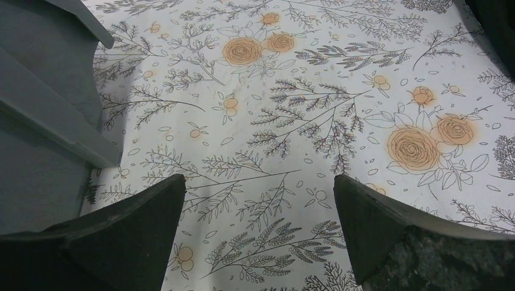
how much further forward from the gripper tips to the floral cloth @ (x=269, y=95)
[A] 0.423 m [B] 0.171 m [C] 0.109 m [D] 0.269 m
C
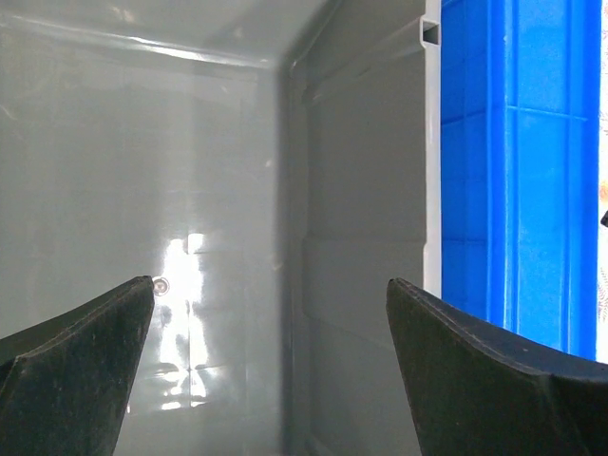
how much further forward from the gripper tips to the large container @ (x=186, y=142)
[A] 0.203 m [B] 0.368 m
A
